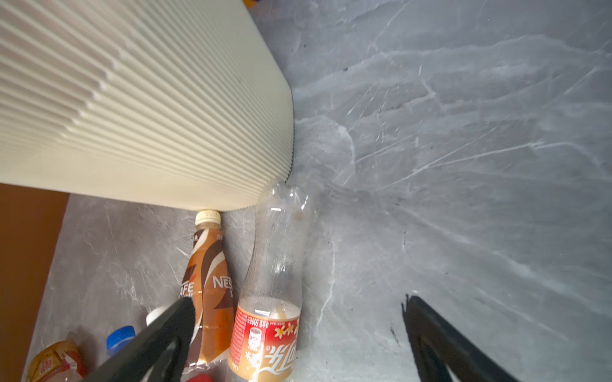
1. Estimate the position of the brown bottle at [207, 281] with respect to the gripper's fingertips: three numbers x, y, z in inches, camera axes x right, y up, z backward.
(-3.9, -1.9, -5.6)
